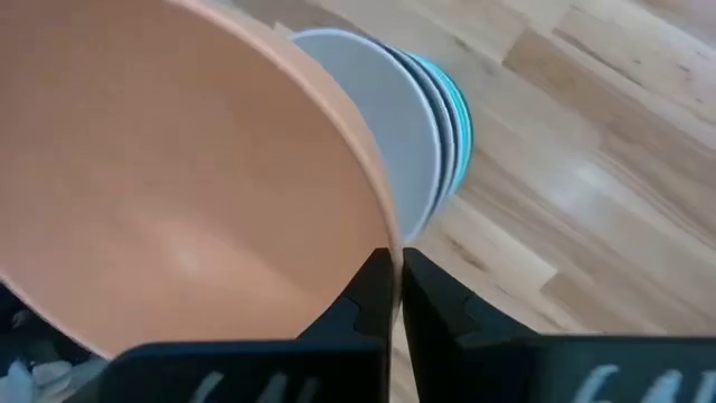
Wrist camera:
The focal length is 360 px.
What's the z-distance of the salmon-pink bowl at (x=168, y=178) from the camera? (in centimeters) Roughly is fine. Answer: ~14 centimeters
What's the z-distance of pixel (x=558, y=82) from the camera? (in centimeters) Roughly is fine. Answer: ~34 centimeters
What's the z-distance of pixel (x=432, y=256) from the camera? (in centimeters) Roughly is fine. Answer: ~44 centimeters
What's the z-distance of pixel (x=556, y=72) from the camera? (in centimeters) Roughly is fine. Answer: ~34 centimeters
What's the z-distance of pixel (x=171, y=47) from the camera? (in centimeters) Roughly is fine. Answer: ~11 centimeters
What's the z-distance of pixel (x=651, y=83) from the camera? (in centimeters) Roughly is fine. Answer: ~31 centimeters
